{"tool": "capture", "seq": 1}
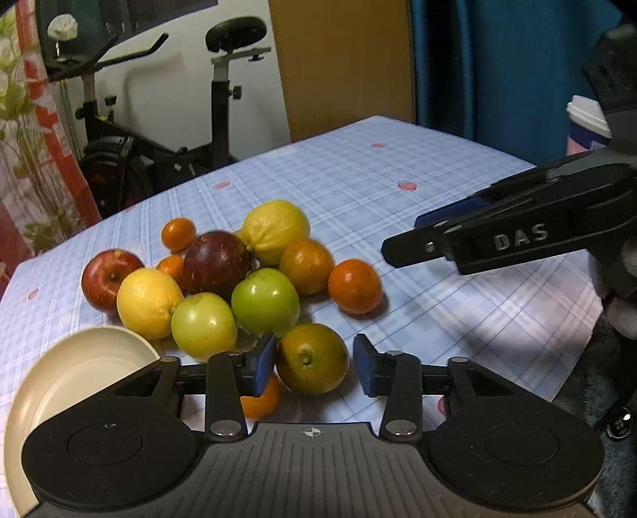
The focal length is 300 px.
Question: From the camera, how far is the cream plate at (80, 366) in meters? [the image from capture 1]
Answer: 0.190

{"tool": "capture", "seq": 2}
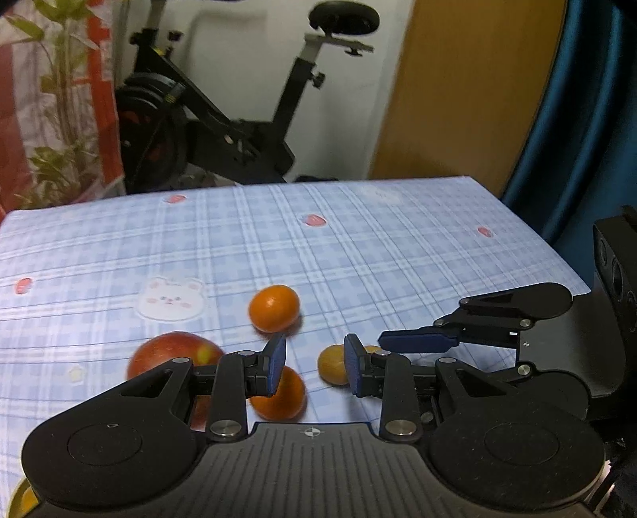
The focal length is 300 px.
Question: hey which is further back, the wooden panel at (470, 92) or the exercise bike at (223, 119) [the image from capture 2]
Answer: exercise bike

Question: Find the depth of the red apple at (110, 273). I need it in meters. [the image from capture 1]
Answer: 0.220

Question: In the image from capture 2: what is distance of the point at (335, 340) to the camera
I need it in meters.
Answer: 0.230

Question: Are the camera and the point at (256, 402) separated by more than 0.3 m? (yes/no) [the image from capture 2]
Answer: No

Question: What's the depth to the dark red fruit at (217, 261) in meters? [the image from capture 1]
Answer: 0.211

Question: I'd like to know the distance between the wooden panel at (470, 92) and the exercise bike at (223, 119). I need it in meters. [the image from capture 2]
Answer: 0.651

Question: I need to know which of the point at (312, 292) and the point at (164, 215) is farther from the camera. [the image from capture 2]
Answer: point at (164, 215)

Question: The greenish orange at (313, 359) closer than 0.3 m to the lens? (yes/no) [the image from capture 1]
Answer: Yes

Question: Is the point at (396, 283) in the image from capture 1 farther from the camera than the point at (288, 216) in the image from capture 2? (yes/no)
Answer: No

